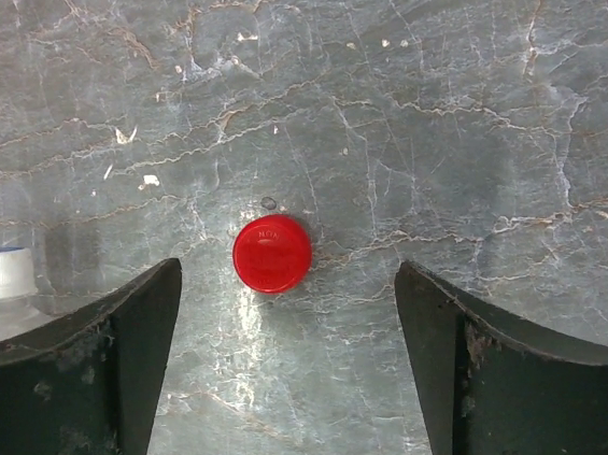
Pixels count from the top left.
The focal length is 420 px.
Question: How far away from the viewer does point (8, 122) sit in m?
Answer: 0.206 m.

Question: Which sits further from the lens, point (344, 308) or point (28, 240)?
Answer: Point (28, 240).

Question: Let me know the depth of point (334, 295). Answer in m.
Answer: 0.177 m.

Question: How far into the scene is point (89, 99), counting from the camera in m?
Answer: 0.195 m.

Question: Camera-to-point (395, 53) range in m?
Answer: 0.164 m.

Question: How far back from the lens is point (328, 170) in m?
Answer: 0.173 m.

